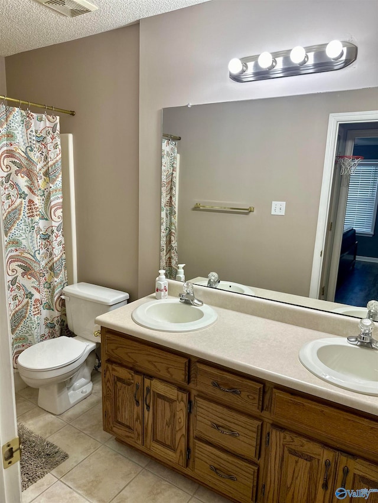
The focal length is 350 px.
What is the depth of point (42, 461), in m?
1.923
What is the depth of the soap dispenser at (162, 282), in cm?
210.5
